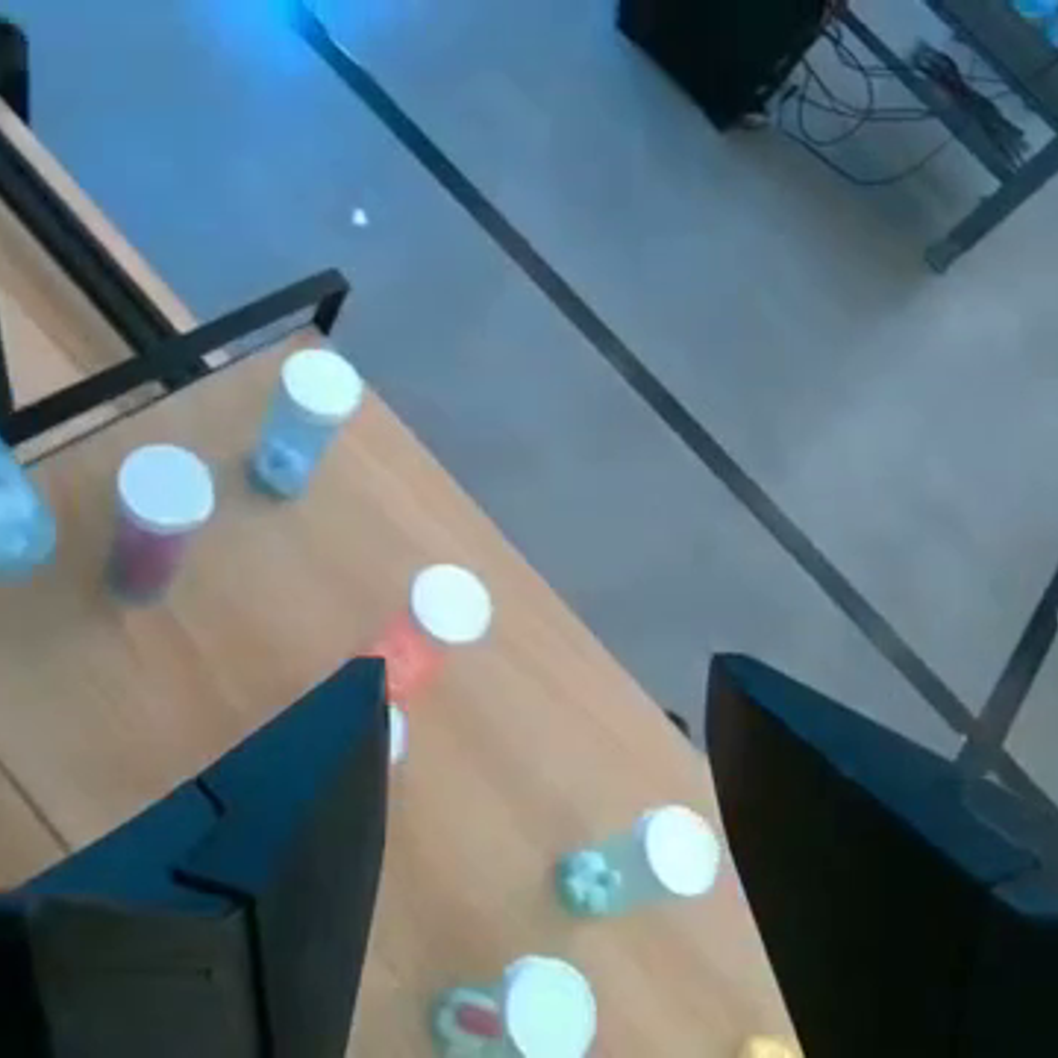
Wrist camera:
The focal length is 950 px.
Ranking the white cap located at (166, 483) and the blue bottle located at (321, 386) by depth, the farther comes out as the blue bottle.
